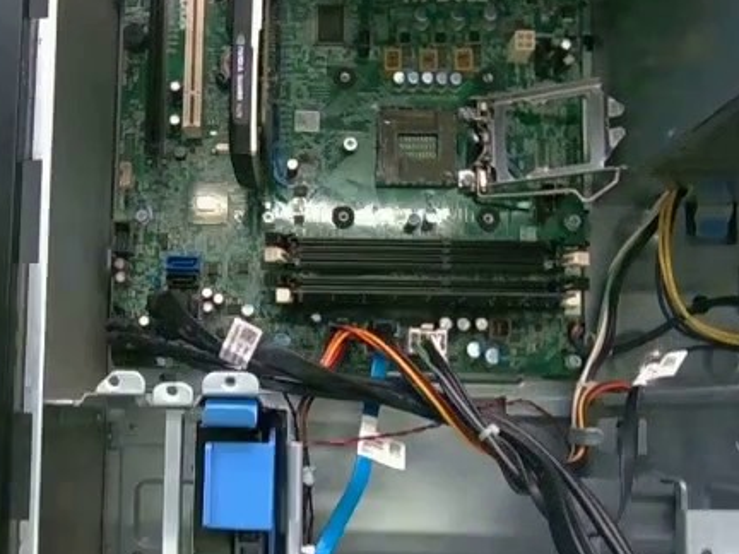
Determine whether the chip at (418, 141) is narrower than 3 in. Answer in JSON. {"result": true}
